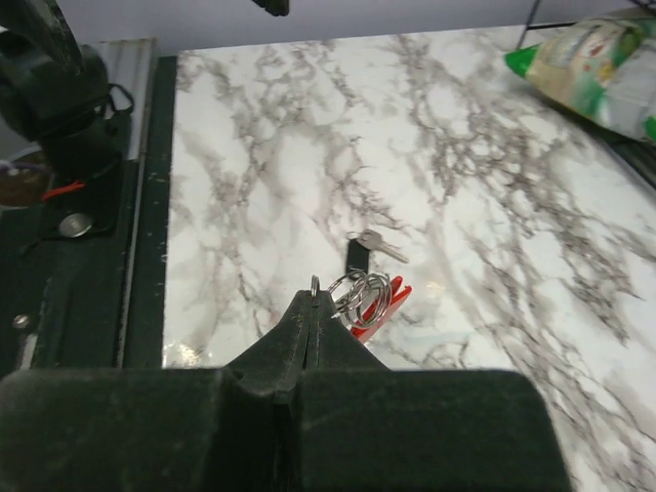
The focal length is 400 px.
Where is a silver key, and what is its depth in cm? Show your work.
Position in the image: (370, 238)
Edge pixels: (360, 234), (407, 257)
Apparent span = √((407 − 360)² + (257 − 234)²) = 52 px
Physical span ≈ 5.0 cm
Distance = focal length × physical span ÷ apparent span = 400 × 5.0 ÷ 52 = 38.5 cm
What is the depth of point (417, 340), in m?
0.332
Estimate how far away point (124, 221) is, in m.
0.401
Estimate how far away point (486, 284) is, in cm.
36.6
